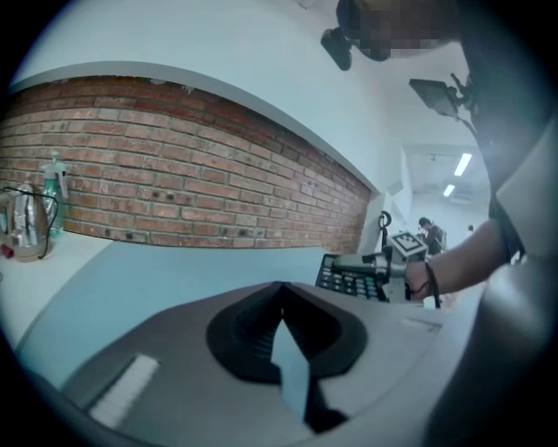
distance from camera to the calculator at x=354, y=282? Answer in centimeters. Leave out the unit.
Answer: 21.9
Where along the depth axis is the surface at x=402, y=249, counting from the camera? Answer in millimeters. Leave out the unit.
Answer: 192
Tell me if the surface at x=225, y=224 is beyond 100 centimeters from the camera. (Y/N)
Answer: N
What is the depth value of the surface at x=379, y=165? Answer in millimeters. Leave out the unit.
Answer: 1184
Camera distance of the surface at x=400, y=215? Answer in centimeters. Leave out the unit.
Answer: 264.5
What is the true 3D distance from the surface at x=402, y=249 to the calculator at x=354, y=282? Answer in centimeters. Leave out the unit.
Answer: 11.1
